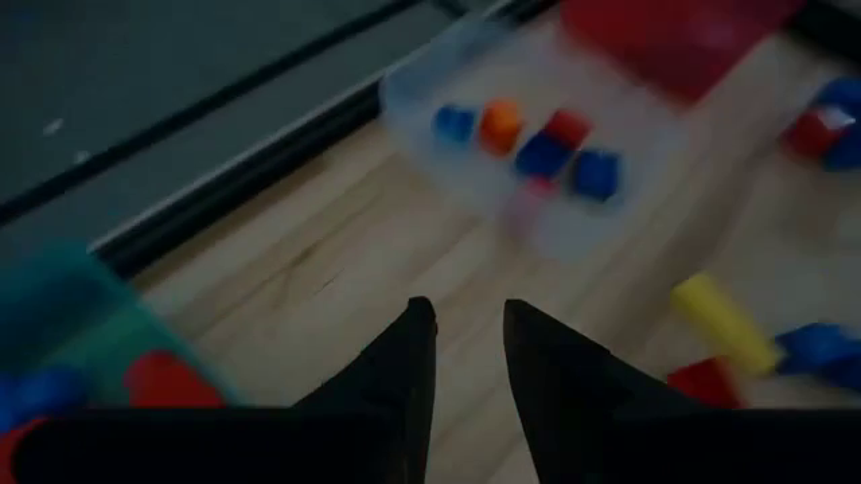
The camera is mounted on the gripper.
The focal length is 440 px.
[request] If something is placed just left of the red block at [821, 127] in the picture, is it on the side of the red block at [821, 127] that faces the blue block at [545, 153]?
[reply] yes
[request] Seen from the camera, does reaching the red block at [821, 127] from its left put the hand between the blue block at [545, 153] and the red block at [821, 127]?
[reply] yes
